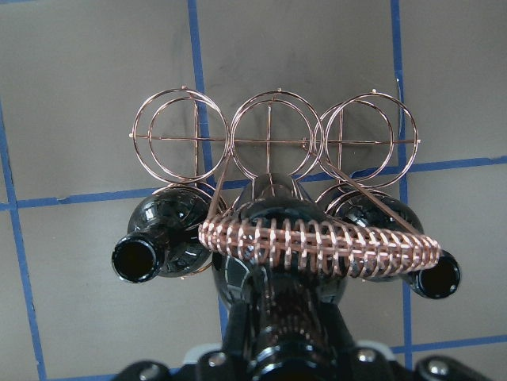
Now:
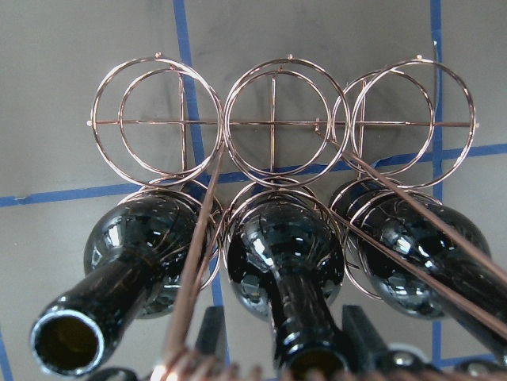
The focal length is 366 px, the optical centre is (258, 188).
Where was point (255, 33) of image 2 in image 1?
[255, 71]
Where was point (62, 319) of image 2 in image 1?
[132, 244]
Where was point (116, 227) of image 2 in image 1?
[150, 209]
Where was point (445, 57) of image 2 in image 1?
[406, 91]
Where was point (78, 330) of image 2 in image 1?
[141, 253]
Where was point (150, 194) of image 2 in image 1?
[174, 188]
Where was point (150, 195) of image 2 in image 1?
[174, 188]
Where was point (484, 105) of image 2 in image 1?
[439, 129]
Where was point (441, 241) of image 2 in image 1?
[387, 221]
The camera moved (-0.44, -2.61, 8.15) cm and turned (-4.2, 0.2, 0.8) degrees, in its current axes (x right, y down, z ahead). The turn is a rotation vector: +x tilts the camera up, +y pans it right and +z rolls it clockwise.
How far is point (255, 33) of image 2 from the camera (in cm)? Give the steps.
Match in image 1: (255, 71)
Lens distortion: small
Without the rotation = (255, 71) rotated by (4.2, -0.2, -0.8) degrees = (252, 41)
Parallax in y = 41 - 33 = 8 px, too small to triangulate
Estimated depth: about 34.0 cm
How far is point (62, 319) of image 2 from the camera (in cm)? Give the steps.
Match in image 1: (132, 244)
Lens distortion: small
Without the rotation = (132, 244) rotated by (4.2, -0.2, -0.8) degrees = (132, 219)
Parallax in y = 219 - 319 = -100 px
Pixels from centre = 219 - 188 = 31 px
Depth = (focal length * move down - pixels from centre * move ahead) / parallax = (366 * (-2.61) - 31 * 8.15) / (-100) = (-955.26 - 252.65) / (-100) = -1207.91 / (-100) = 12.1 cm
